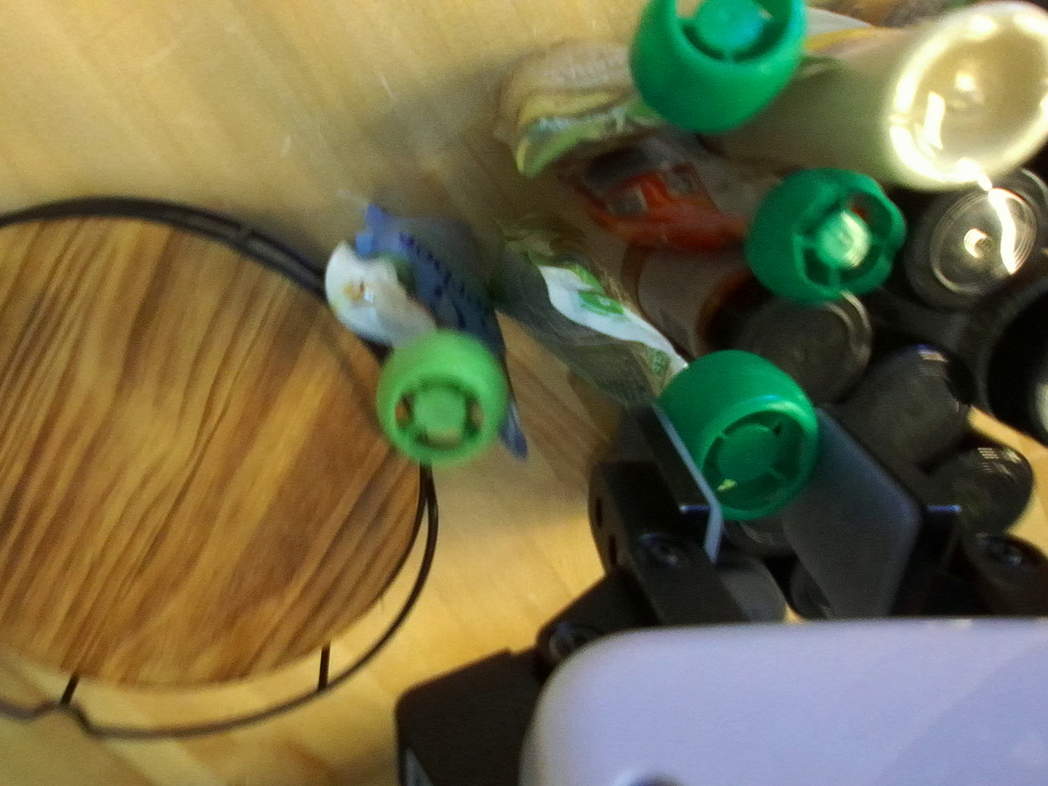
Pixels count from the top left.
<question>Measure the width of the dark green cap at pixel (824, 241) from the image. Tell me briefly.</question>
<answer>Close to 3.3 centimeters.</answer>
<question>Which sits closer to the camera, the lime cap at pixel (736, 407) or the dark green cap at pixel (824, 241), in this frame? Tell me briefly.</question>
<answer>The lime cap, by the look of it.</answer>
